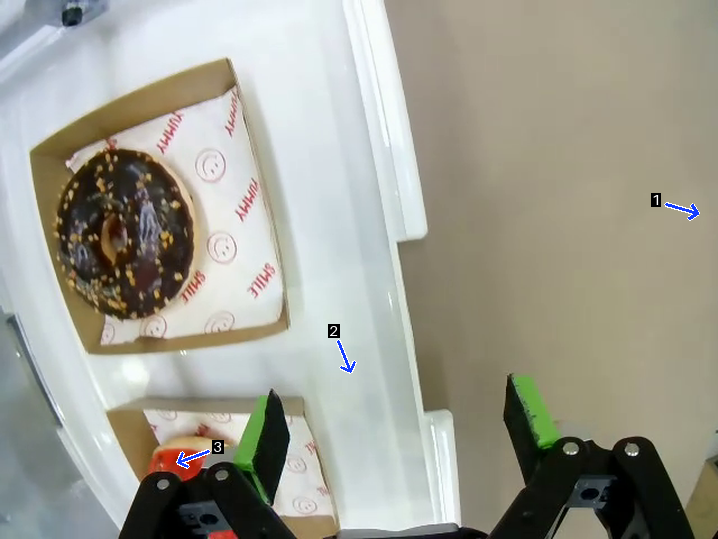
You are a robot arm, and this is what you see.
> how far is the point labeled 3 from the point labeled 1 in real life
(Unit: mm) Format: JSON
{"estimate_mm": 369}
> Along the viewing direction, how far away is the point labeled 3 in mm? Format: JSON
{"estimate_mm": 225}
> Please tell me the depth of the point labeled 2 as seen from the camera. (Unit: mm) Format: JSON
{"estimate_mm": 228}
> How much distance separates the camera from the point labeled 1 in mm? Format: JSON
{"estimate_mm": 192}
